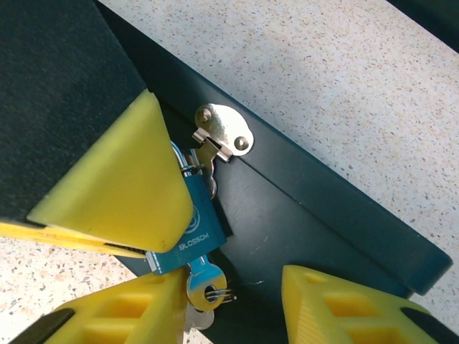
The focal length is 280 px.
- Give the straight-line distance between the small bluish padlock and the tool tip. Answer in millimeters. No need to be exact. Use a full sentence.
- The distance from the fingertips to the small bluish padlock is 20 mm.
